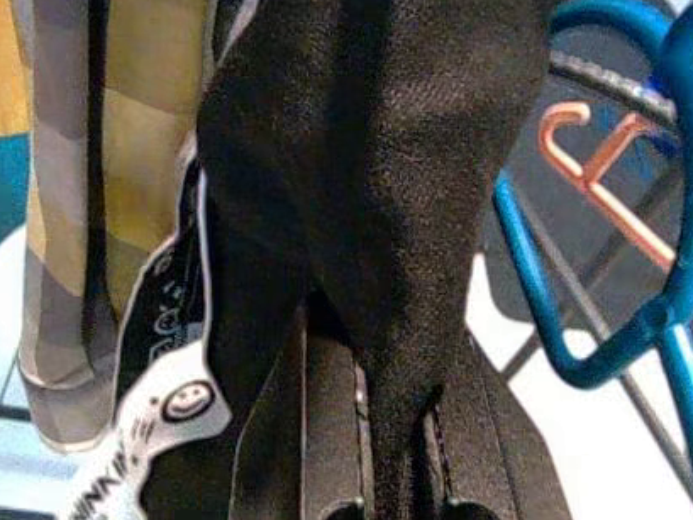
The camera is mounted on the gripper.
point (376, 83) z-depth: 77 millimeters
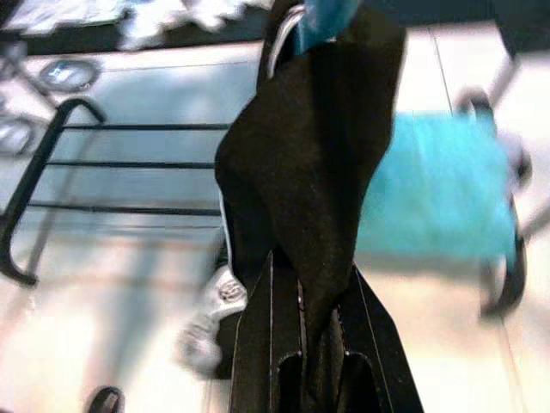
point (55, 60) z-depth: 1007 millimeters
